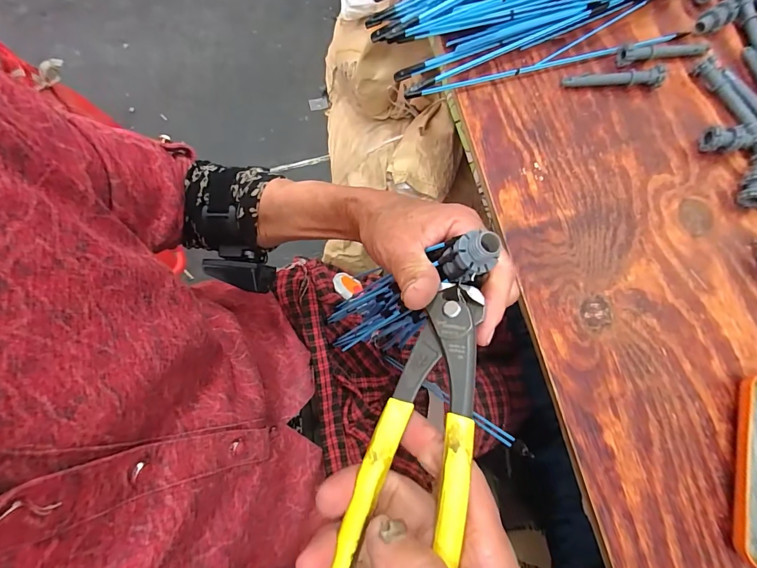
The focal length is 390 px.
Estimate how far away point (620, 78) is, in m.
0.383
